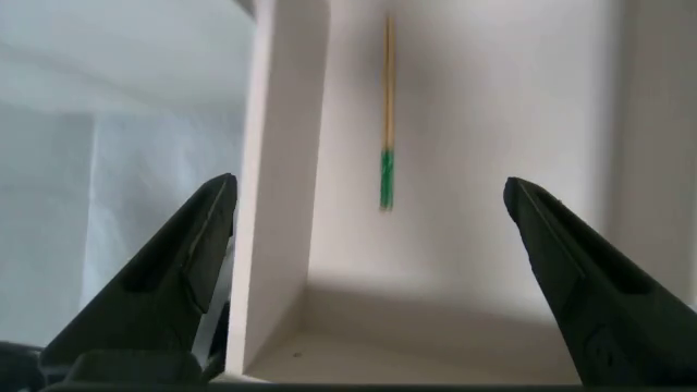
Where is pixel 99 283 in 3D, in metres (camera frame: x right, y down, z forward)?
(-0.723, 0.259, 1.033)

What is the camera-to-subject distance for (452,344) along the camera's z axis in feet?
1.29

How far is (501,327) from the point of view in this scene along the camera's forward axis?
0.38m

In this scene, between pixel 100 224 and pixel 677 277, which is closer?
pixel 677 277

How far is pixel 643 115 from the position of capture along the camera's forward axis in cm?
31.4

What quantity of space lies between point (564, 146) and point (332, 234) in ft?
0.87

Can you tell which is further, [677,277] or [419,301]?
[419,301]

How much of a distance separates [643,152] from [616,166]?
0.076ft

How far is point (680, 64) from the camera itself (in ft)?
0.90

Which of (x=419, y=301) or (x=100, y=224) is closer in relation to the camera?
(x=419, y=301)

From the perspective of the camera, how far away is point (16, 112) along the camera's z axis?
0.79m

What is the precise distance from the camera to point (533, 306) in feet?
1.21

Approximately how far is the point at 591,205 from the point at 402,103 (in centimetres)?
21.6

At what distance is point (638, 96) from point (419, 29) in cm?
21.6

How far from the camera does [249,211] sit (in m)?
0.27

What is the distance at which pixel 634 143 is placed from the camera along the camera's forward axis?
31.8 centimetres

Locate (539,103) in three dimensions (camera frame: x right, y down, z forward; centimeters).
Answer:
(19.5, -9.2, 35.7)
